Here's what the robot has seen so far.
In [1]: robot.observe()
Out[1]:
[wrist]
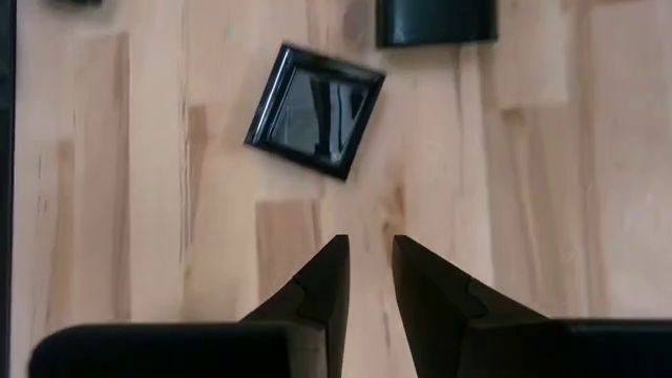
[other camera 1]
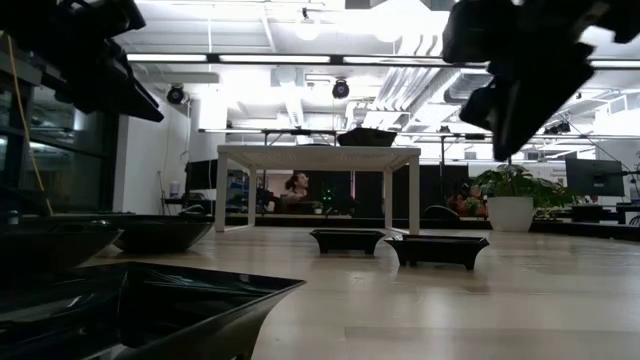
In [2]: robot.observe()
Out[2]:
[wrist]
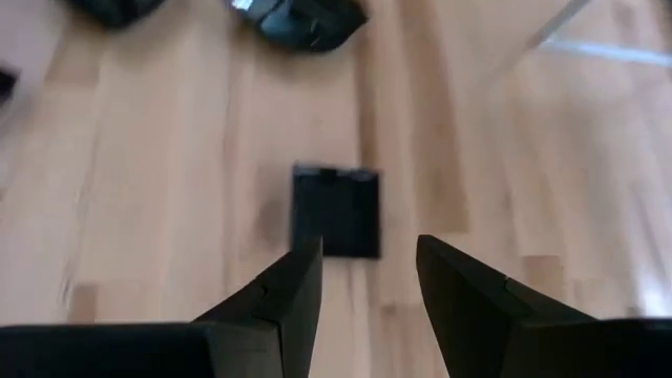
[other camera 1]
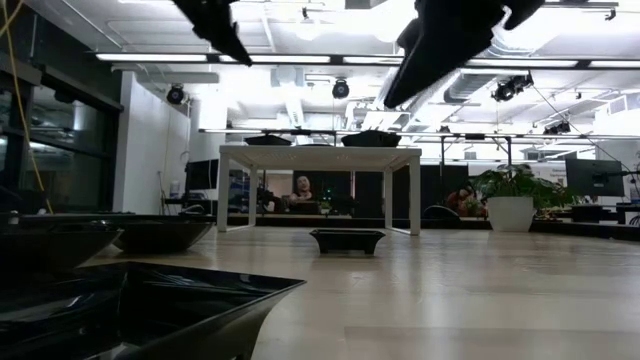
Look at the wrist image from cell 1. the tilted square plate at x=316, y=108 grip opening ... 6.2 cm
